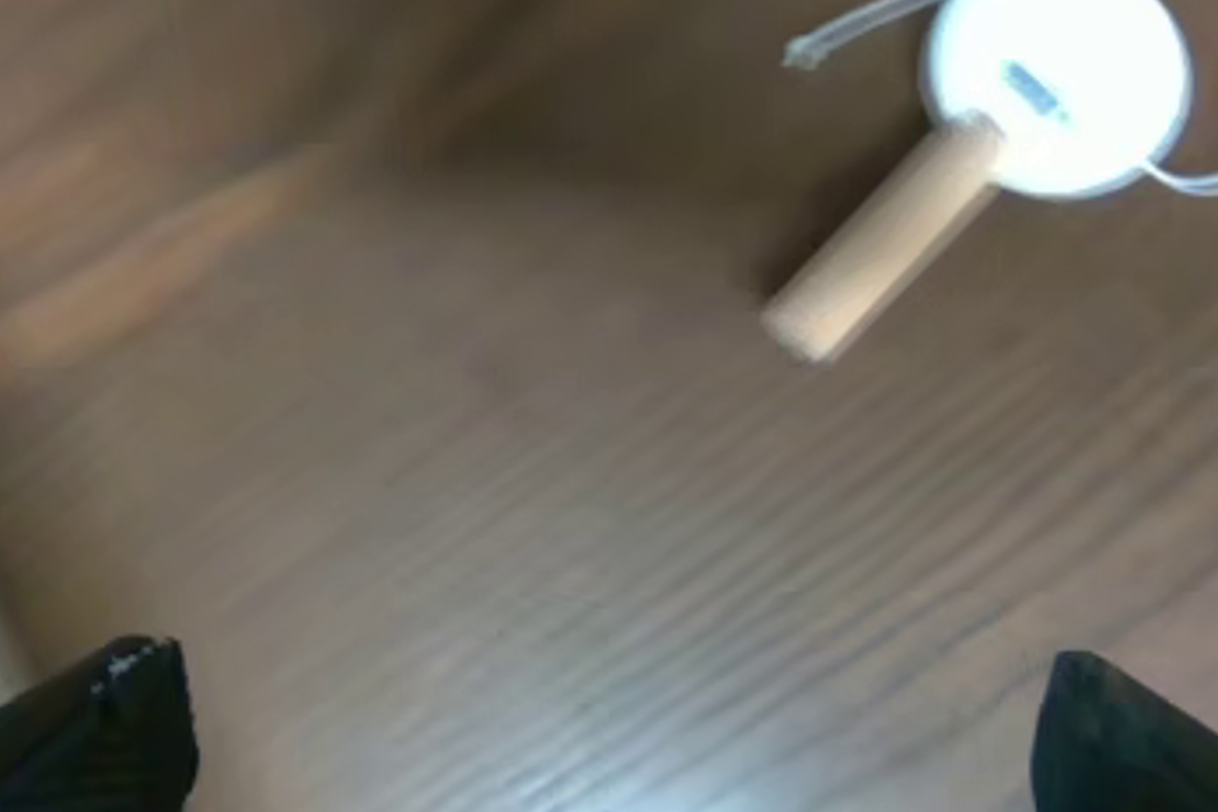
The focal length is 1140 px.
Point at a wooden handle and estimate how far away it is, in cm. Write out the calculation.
Location: (939, 187)
Endpoints: (784, 342), (995, 131)
Apparent span = √((995 − 784)² + (342 − 131)²) = 298 px
True span ≈ 6.1 cm
Distance from the camera = focal length × true span / apparent span = 1140 × 6.1 / 298 = 23.3 cm
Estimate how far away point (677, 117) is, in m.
0.242
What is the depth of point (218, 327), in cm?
24.4
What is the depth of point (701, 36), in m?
0.242
